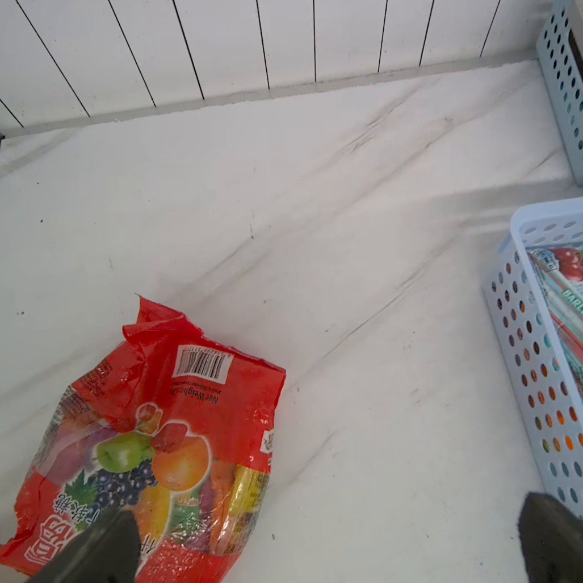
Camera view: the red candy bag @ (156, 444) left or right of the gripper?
Left.
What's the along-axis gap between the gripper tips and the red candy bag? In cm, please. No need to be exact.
Approx. 12 cm.
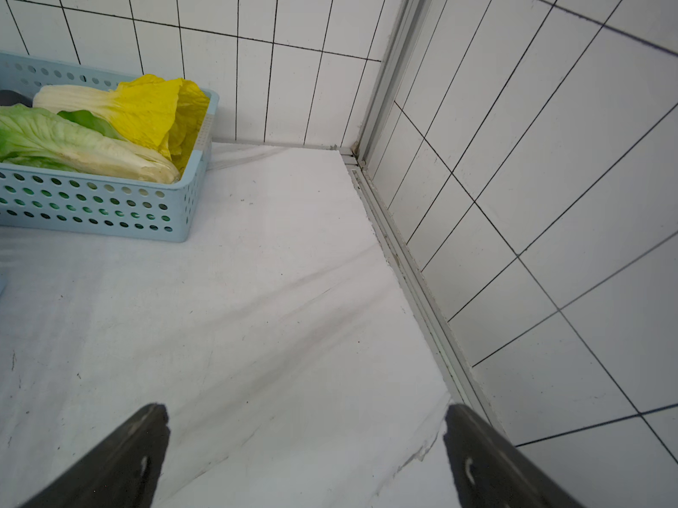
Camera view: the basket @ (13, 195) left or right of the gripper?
Left.
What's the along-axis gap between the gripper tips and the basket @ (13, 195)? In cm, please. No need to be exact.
Approx. 20 cm.
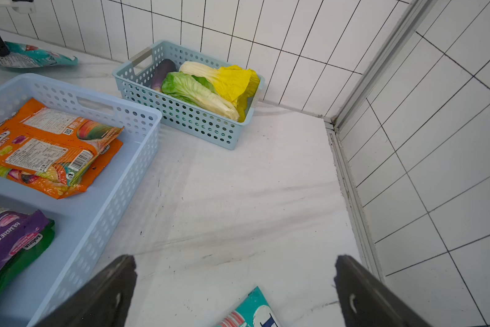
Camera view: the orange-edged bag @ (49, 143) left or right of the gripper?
Left.
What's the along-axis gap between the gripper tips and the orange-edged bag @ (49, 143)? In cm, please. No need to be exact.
Approx. 23 cm.
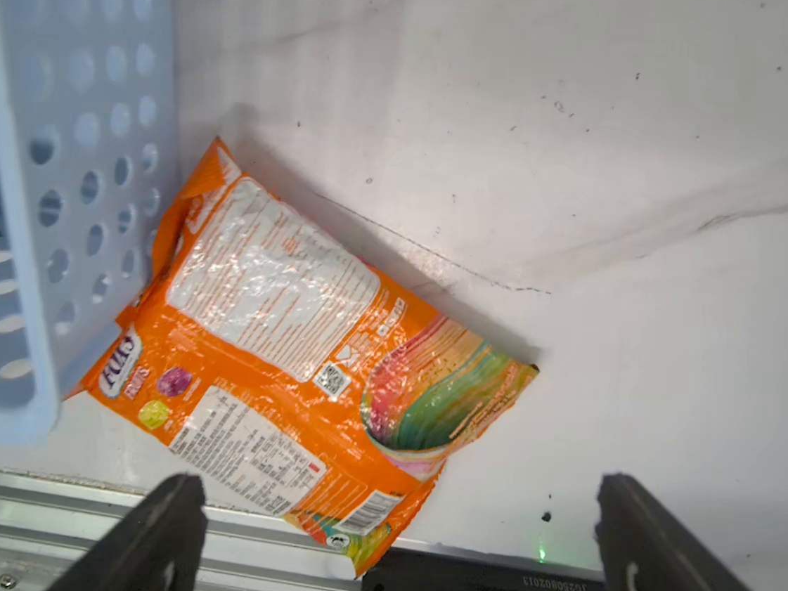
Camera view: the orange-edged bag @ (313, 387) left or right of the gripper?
Left.
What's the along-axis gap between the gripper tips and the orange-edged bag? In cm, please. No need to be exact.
Approx. 8 cm.
